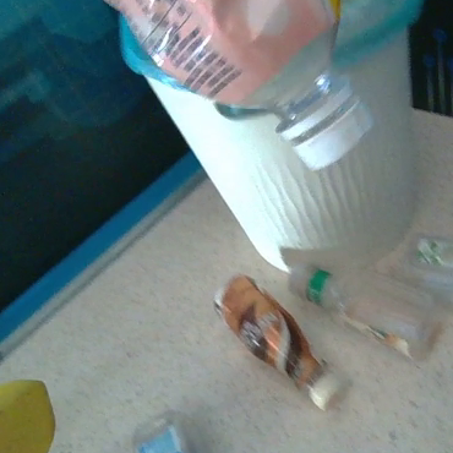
Q1. The bottle @ (383, 307): left or right of the hand?
A1. The answer is right.

Q2. how far ahead of the gripper tips is the bottle @ (383, 307) along its axis
[mm]
A2. 306 millimeters forward.

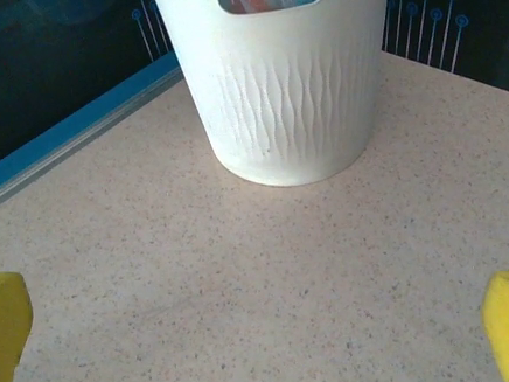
Q3. The bin @ (284, 81): left or right of the hand?
A3. The answer is right.

Q4. how far ahead of the gripper tips is the bin @ (284, 81) along its axis
[mm]
A4. 341 millimeters forward.

